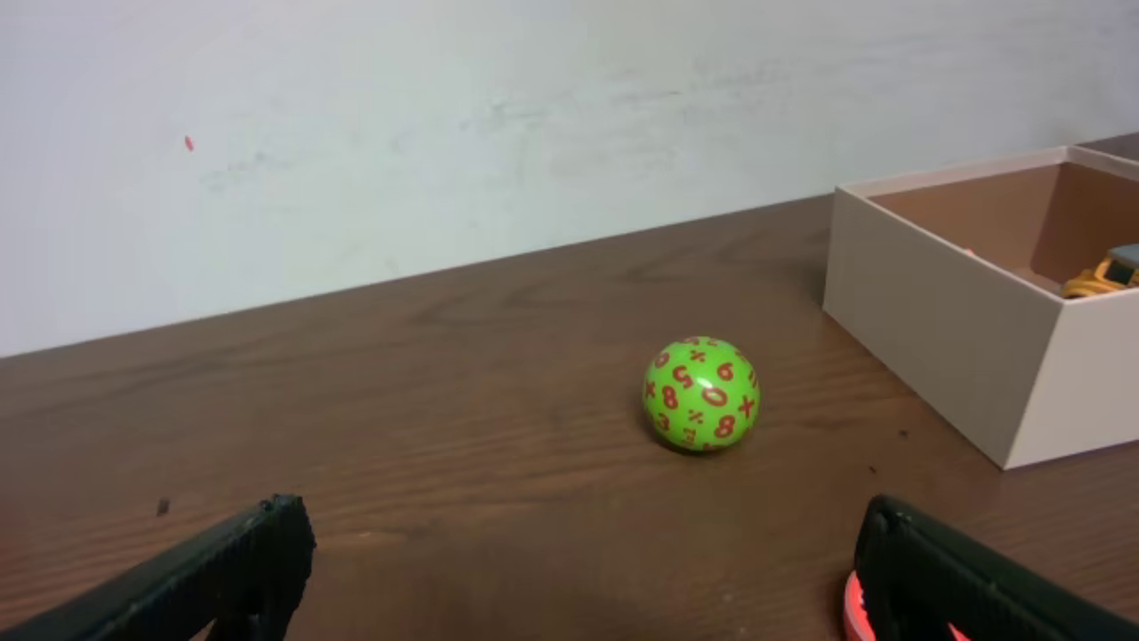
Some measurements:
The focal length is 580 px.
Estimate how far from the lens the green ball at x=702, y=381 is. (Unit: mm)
309 mm
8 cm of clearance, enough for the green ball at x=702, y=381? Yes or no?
yes
